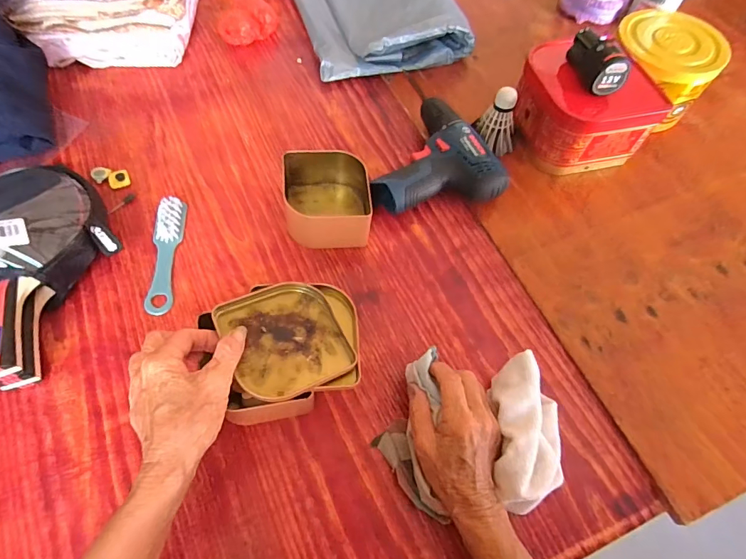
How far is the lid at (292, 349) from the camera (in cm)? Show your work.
Opposite edges: (233, 387), (351, 342)
True size across the line of sight: about 11.1 cm
Size in the image = sqrt((351 - 233)^2 + (387 - 342)^2) = 126 px
Focal length: about 440 px
Depth = focal length * true size / size in the image = 440 * 11.1 / 126 = 38.8 cm
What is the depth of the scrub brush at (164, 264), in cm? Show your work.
Opposite edges: (173, 196), (156, 316)
True size across the line of sight: about 13.9 cm
Size in the image = sqrt((173 - 156)^2 + (316 - 196)^2) = 121 px
Depth = focal length * true size / size in the image = 440 * 13.9 / 121 = 50.5 cm
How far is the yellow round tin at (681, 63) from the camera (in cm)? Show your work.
Opposite edges: (631, 12), (675, 126)
True size across the line of sight: about 16.7 cm
Size in the image = sqrt((675 - 631)^2 + (126 - 12)^2) = 122 px
Depth = focal length * true size / size in the image = 440 * 16.7 / 122 = 60.2 cm
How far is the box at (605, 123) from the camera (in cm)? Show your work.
Opposite edges: (516, 106), (672, 106)
True size across the line of sight: about 20.2 cm
Size in the image = 672 - 516 = 156 px
Depth = focal length * true size / size in the image = 440 * 20.2 / 156 = 57.0 cm
